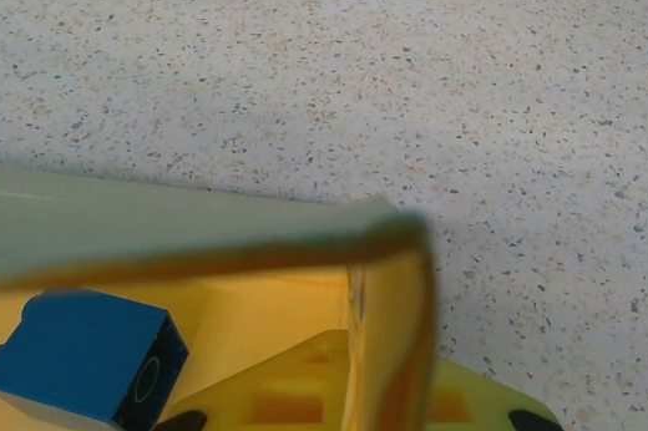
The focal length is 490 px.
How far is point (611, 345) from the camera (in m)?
0.174
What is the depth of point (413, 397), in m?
0.071
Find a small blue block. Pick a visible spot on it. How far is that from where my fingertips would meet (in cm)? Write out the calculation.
Where the fingertips would meet: pixel (355, 359), depth ~ 9.3 cm
Small blue block: pixel (90, 363), depth ~ 12.9 cm
Forward = object depth - fingertip depth = 12.9 - 9.3 = 3.6 cm
Right of the fingertips ~ -7.0 cm
Down from the fingertips ~ 1.5 cm
Distance = sqrt(forward**2 + right**2 + down**2) = sqrt(3.6**2 + (-7.0)**2 + 1.5**2) = 8.0 cm
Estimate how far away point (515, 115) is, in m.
0.241
